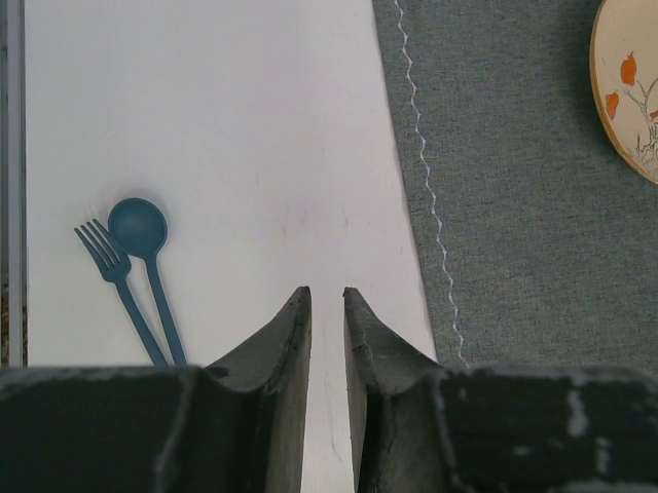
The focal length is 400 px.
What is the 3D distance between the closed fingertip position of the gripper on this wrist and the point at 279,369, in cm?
7.5

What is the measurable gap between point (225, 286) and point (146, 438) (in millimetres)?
286

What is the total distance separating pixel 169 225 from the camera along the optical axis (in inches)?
12.31

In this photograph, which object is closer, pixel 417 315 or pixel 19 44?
pixel 417 315

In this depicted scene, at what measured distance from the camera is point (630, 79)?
1.065 feet

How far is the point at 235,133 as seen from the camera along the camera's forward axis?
322 millimetres

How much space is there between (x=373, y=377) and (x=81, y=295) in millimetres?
309

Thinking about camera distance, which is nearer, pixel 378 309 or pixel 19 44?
pixel 378 309

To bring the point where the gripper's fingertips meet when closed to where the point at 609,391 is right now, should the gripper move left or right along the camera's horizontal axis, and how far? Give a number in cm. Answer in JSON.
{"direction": "right", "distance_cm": 2.5}

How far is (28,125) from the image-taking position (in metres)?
0.320

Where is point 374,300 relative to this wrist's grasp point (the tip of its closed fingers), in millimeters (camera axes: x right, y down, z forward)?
(35, 22, 160)

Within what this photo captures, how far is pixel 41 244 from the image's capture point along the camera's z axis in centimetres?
30.9

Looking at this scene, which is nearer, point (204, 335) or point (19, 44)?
point (204, 335)

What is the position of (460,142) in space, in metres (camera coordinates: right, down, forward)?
(0.104, -0.085, 0.324)

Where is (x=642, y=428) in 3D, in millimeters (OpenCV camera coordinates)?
(24, 14, 31)

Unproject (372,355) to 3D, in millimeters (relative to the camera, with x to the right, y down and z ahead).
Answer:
(9, 23, 84)

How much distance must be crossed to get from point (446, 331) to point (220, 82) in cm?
26.9

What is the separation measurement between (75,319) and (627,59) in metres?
0.488

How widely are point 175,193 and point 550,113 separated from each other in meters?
0.313

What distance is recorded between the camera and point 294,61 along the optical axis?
1.081ft

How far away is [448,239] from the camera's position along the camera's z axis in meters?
0.314

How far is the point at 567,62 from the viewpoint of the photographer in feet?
1.094

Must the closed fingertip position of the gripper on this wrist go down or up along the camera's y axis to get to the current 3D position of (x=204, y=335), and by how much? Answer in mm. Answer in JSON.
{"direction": "down", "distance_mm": 48}

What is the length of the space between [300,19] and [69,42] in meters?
0.193

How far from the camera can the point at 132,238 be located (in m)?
0.295
